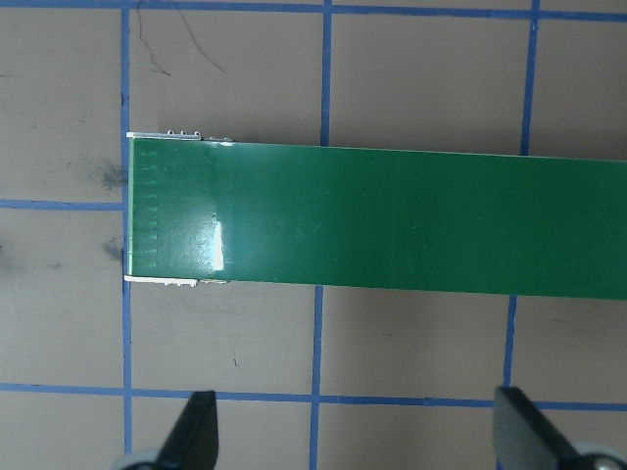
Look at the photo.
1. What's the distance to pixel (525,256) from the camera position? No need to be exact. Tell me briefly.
491 millimeters or so.
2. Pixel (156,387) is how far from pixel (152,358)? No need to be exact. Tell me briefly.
My estimate is 37 millimeters.
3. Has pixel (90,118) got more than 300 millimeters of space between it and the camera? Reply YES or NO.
YES
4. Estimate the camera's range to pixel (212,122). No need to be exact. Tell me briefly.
About 547 millimeters from the camera.
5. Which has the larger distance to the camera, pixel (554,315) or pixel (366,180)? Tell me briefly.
Looks like pixel (554,315).
